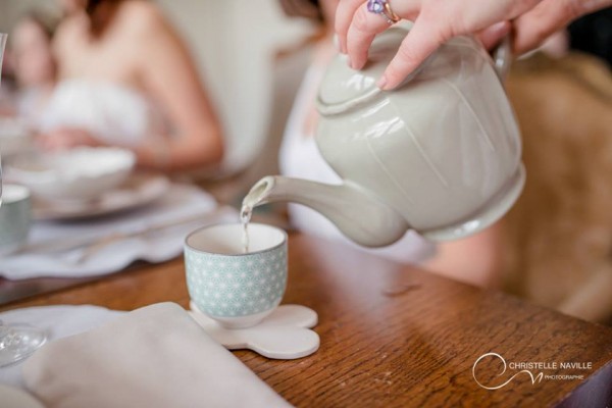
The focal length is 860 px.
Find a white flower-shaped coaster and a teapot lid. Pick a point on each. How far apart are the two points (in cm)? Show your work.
White flower-shaped coaster: pixel (268, 333), depth ≈ 62.8 cm
Teapot lid: pixel (361, 81), depth ≈ 61.8 cm
Gap in the image plane ≈ 19.5 cm
Depth gap = 62.8 - 61.8 = 1.0 cm
Distance = sqrt(gap in the image plane^2 + depth gap^2) = sqrt(19.5^2 + 1.0^2) = 19.5 cm
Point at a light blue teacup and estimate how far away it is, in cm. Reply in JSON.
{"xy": [236, 272], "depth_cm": 61.1}
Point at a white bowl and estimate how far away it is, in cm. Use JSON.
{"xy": [73, 172], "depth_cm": 94.8}
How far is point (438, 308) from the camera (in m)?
0.678
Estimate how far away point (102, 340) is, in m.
0.582
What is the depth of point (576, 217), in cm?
107.6
